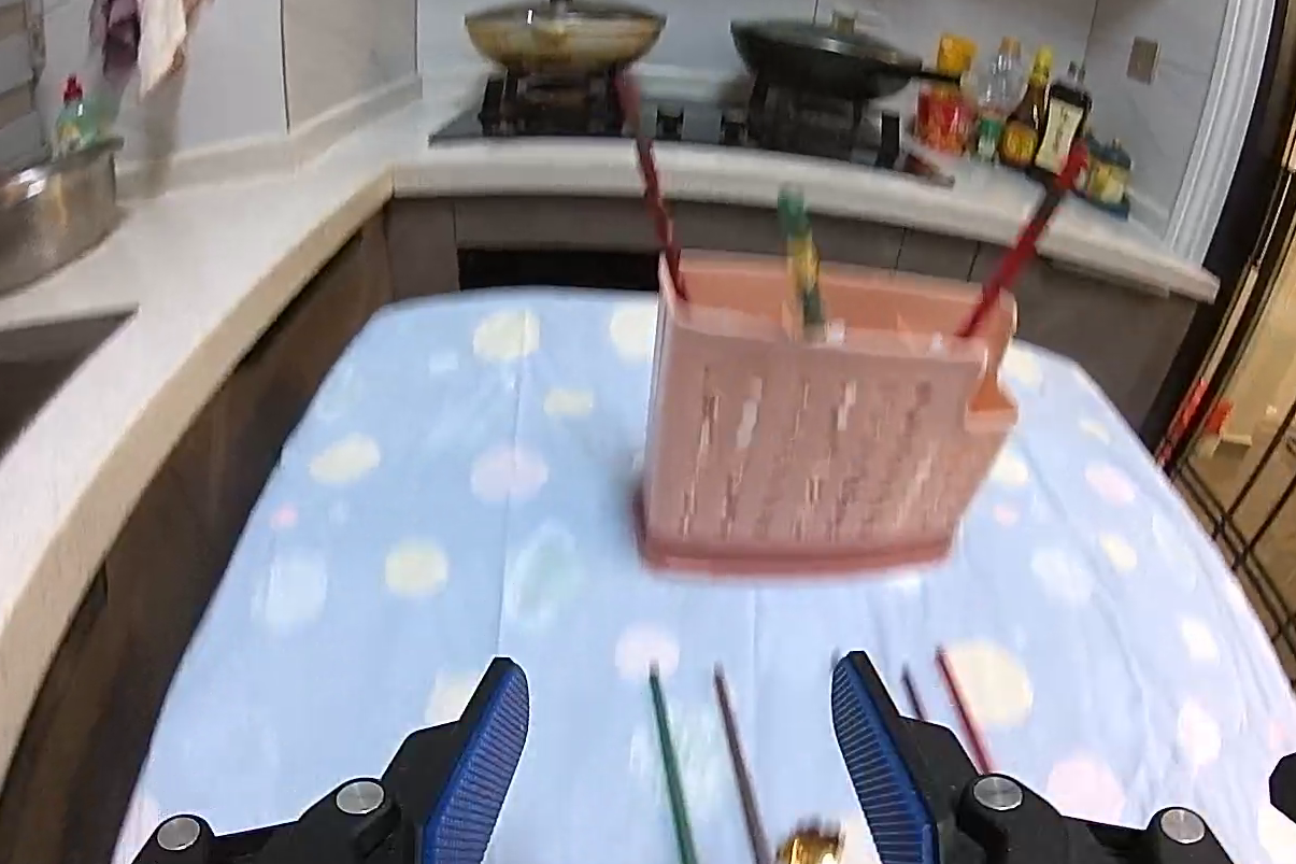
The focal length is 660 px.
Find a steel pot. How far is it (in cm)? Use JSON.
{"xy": [557, 33], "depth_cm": 75.0}
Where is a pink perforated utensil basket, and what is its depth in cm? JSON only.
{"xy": [791, 456], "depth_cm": 29.1}
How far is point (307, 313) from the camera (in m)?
0.539
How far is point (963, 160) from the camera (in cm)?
105.7
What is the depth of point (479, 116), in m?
0.859
